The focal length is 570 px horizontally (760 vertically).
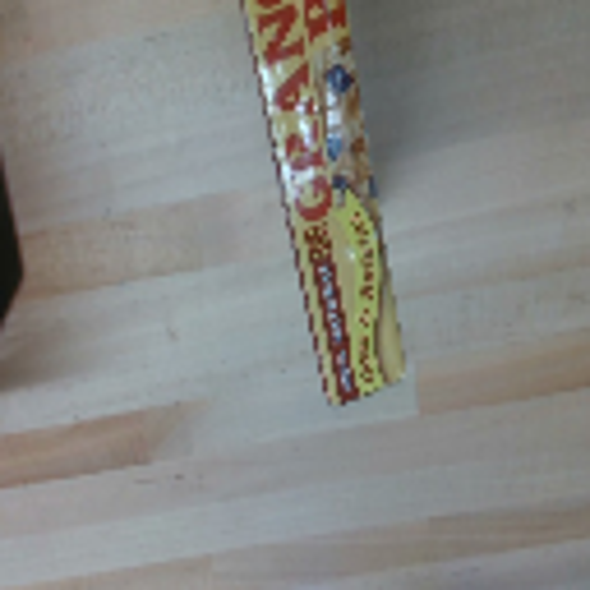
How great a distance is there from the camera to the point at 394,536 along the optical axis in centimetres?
44.3

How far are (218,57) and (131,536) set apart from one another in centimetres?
28.2

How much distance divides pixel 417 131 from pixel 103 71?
0.180 meters

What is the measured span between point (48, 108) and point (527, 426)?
35.0 cm

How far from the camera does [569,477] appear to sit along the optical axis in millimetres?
424

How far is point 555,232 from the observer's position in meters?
0.356

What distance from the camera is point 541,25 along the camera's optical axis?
0.314 metres

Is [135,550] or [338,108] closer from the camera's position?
[338,108]

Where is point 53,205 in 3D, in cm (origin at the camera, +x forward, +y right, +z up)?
(34.9, -14.8, 4.0)

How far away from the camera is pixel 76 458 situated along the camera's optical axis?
416 mm

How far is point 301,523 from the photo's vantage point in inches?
17.26

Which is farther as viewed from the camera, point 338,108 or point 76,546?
point 76,546

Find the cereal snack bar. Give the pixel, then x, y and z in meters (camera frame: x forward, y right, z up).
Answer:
[338, 218], at (0.219, 0.017, 0.022)

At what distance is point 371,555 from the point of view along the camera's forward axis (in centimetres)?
45.0

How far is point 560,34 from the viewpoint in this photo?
0.316 m

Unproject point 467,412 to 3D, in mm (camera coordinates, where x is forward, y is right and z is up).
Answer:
(403, 121, -63)

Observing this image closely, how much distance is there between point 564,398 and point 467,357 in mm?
75
